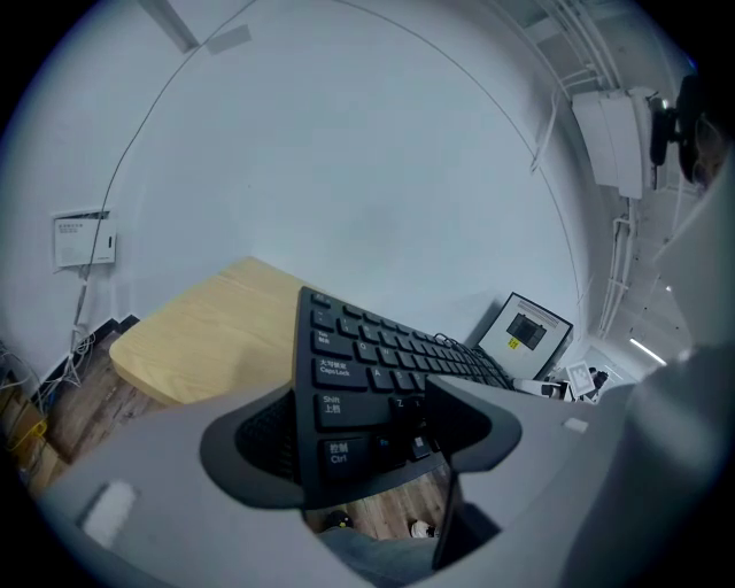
(1) Compared with the point at (432, 209), is the point at (490, 319) farther from the camera? Write 1 for yes and 0 for no.
Solution: 1
(2) How far does the point at (337, 180) lie from the point of view of this shot? (in centimeters) Round it. Leave out the unit.
Solution: 44
(3) What depth would a depth sensor at the camera report for the point at (353, 230)? (in centimeters) Round it. Leave out the unit.
Solution: 50
(4) Any idea how far the point at (353, 230) is from the point at (337, 180)? (in centimeters) Round it. Leave out the unit.
Solution: 15
(5) Work out how far the point at (241, 164) is from the camera's viewpoint. (in centimeters) Round it. Leave out the unit.
Solution: 36
(6) 100 cm — is the point at (302, 249) closer than that to the camera? Write 1 for yes and 0 for no.
Solution: 1
(7) What's the range from the camera to the point at (261, 247)? (in centimeters) Round it. Leave out the unit.
Solution: 47
(8) From the point at (241, 164), how far is the point at (302, 249)? (in centimeters) Round it. Leave out the unit.
Solution: 32
